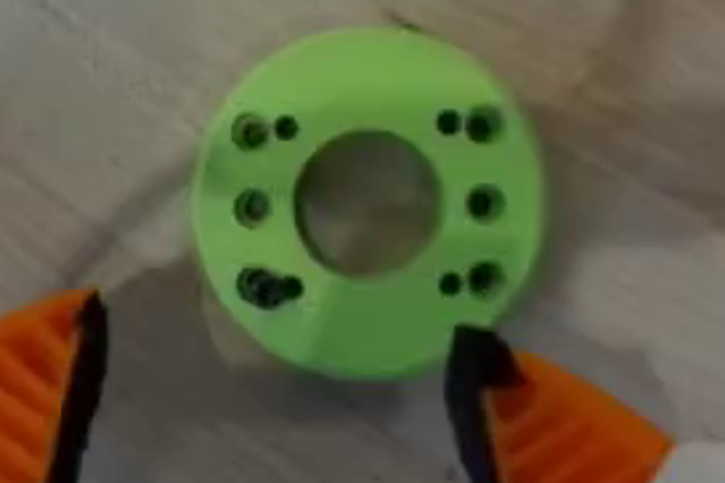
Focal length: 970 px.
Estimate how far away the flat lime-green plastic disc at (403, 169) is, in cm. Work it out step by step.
Actual span: about 8.6 cm
Edges: (231, 314), (500, 89)
Span in pixels = sqrt((500 - 231)^2 + (314 - 89)^2) = 351 px
Distance from the camera = focal length * actual span / span in pixels = 970 * 8.6 / 351 = 23.8 cm
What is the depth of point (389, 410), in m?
0.26
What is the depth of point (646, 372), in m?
0.26
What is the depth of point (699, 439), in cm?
25.9
